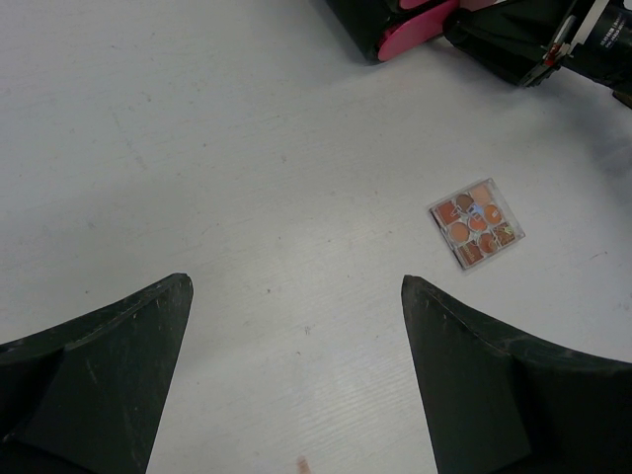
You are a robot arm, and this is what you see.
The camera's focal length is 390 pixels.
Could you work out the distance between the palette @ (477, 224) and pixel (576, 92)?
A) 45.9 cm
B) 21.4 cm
B
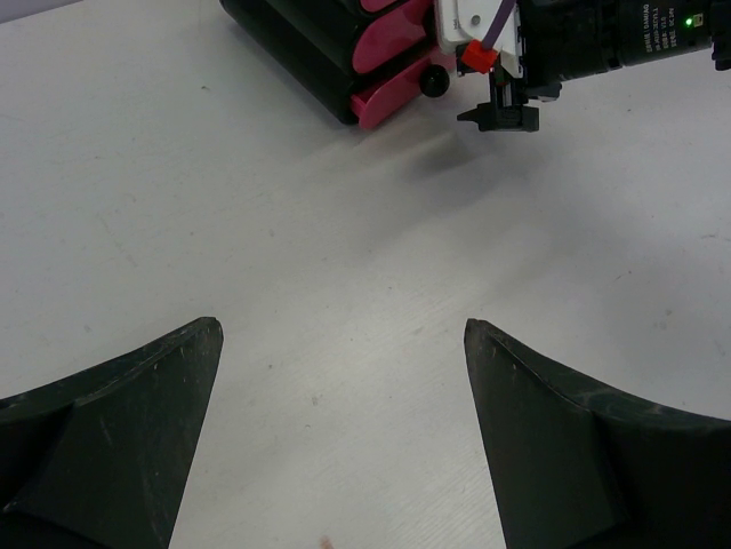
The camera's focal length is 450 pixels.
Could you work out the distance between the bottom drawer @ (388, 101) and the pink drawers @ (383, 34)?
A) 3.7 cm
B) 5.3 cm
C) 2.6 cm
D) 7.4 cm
D
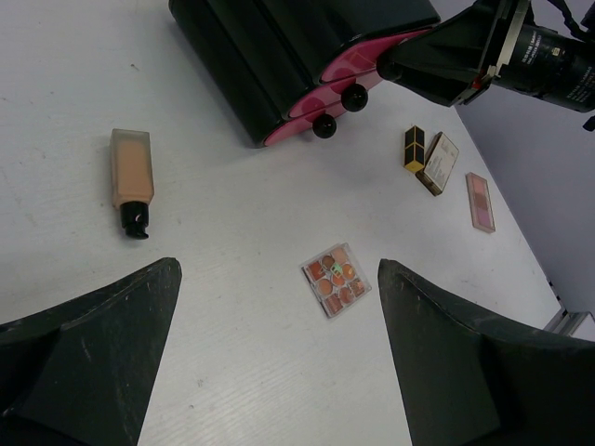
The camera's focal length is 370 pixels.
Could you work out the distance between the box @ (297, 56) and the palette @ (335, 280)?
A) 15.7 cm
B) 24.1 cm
B
